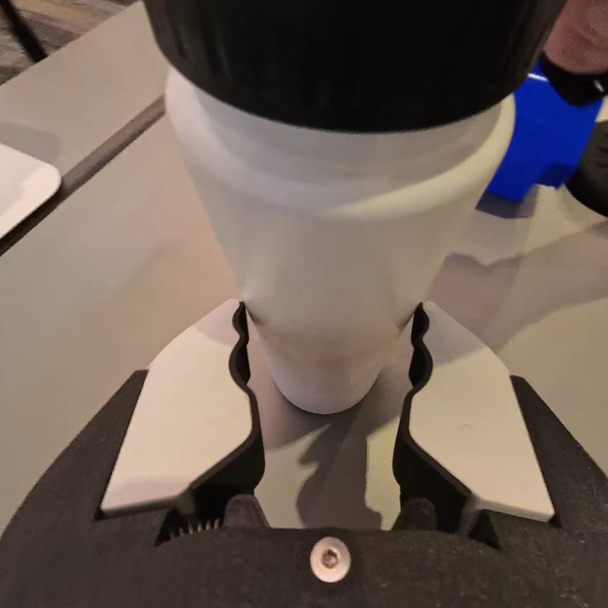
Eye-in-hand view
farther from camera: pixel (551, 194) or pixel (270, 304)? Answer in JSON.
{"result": "pixel (551, 194)"}
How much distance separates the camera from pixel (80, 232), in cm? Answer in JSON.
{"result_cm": 29.9}
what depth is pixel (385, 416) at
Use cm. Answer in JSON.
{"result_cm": 21.2}
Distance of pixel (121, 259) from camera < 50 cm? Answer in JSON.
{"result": true}
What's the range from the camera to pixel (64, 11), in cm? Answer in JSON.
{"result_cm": 202.8}
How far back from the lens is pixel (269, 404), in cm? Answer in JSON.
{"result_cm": 22.1}
